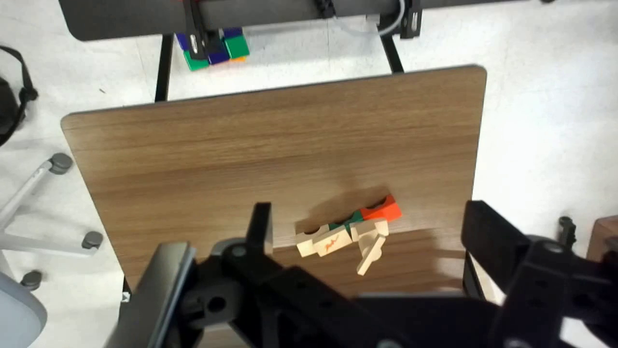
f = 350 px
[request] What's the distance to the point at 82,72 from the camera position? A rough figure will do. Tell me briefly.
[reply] About 4 ft.
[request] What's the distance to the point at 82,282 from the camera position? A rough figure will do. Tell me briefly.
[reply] About 5 ft.
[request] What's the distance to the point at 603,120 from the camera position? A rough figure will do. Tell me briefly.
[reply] About 5 ft.
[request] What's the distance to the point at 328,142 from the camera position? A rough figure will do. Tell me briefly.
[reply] About 2 ft.
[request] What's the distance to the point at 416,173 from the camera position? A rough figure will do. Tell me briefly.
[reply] About 2 ft.
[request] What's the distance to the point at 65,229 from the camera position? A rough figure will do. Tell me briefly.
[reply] About 5 ft.
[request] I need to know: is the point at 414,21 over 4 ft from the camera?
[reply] No.
